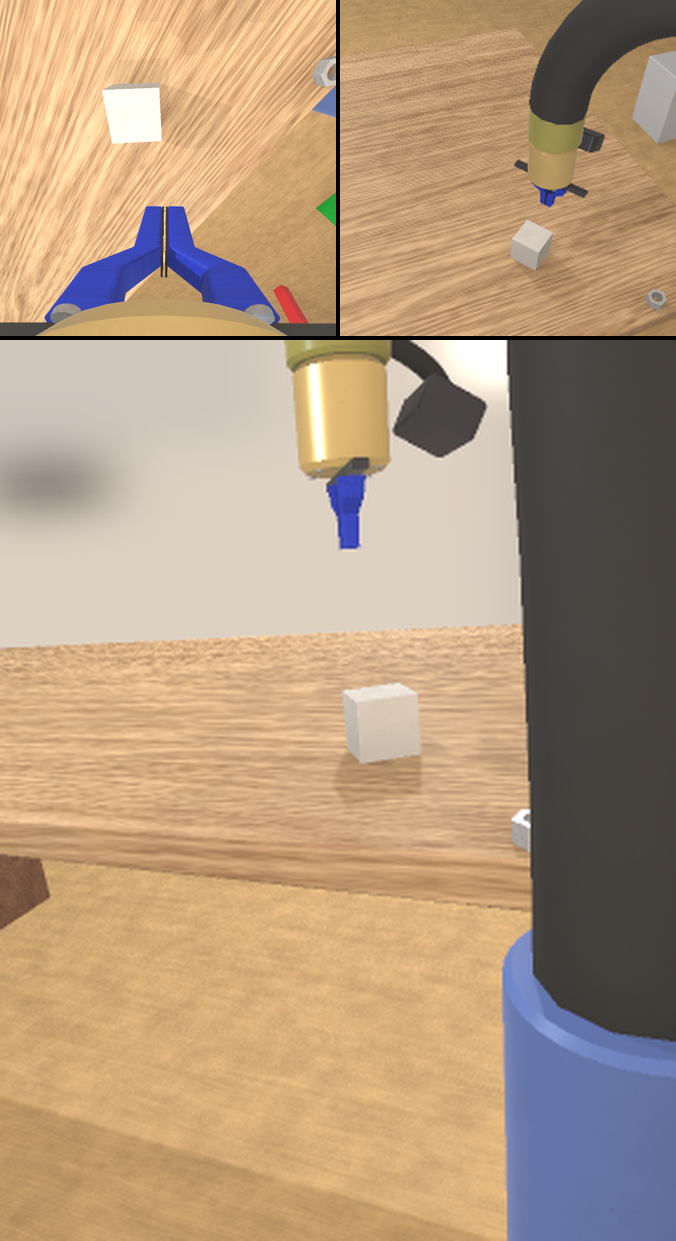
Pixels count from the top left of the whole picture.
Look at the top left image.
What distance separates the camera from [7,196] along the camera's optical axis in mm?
259

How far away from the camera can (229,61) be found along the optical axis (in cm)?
19.2

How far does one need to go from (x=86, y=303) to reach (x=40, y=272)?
403 mm

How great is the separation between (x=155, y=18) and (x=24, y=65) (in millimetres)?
136

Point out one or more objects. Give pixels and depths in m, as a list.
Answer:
- cube [133,112]: 0.166 m

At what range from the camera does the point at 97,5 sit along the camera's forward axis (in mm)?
165

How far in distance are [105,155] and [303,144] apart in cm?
109.9

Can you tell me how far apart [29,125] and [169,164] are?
170 mm

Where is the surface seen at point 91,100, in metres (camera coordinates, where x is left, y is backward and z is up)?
(0.084, -0.203, 0.074)

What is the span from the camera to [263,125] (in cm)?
22.8

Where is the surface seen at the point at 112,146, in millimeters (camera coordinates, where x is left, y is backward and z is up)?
(69, -231, 27)

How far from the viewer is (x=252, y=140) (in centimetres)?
23.7

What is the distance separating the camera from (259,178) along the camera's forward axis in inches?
42.40

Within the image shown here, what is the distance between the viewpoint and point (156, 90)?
6.21 inches

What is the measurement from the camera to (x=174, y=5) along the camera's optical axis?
0.168m
